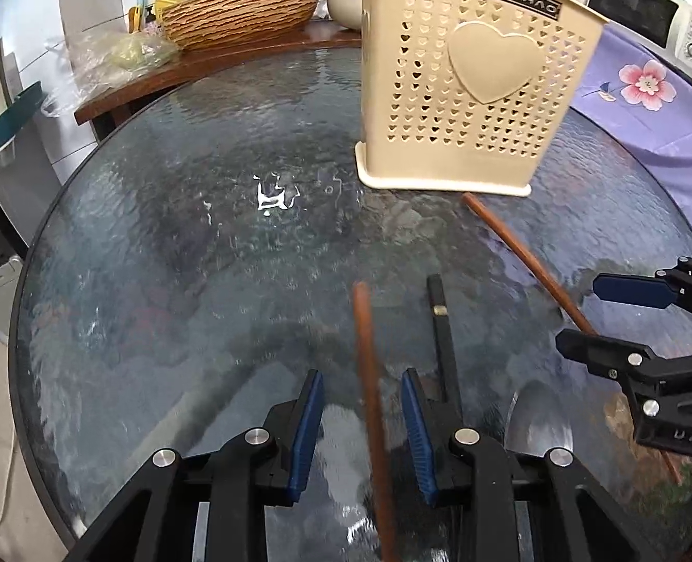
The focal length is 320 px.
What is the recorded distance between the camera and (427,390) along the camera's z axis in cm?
13.0

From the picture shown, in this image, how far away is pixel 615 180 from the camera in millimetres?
257

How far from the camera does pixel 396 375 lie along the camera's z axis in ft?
0.440

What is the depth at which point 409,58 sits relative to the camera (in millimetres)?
131

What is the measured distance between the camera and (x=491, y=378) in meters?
0.132

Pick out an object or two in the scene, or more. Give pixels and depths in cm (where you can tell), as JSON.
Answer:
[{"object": "microwave", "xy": [632, 5]}, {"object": "woven basket", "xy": [241, 11]}, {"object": "metal spoon", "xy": [537, 424], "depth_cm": 9.8}, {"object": "black chopstick", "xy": [442, 330], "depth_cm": 14.2}, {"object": "round glass table", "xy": [158, 258]}, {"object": "brown chopstick", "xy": [367, 351], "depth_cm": 14.1}]

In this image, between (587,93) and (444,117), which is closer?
(444,117)

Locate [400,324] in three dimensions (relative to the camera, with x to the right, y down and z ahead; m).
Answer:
(0.026, 0.021, 0.149)

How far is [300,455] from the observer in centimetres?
7.4

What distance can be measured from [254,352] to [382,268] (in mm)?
79

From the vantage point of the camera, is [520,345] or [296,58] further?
[296,58]

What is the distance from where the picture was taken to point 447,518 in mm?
96

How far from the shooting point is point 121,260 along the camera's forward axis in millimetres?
172

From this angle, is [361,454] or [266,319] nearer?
[361,454]

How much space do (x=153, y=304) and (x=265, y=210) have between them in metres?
0.091

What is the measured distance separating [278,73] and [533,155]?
367 millimetres

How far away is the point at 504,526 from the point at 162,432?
0.450ft

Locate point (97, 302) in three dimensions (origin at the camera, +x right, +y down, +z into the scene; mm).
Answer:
(-156, 11, 153)
